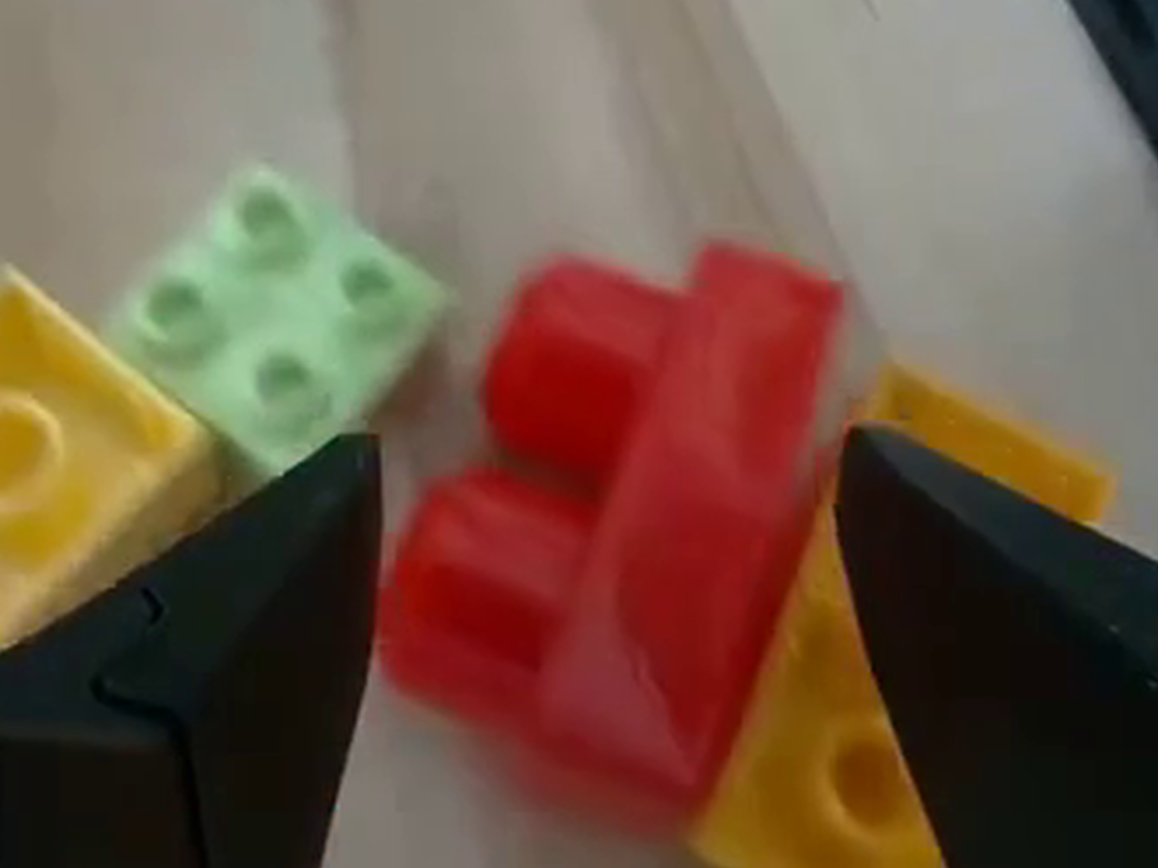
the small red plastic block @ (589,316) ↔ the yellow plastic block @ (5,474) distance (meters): 0.068
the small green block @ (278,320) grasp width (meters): 0.031
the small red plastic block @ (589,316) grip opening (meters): 0.018
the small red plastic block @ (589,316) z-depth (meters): 0.138
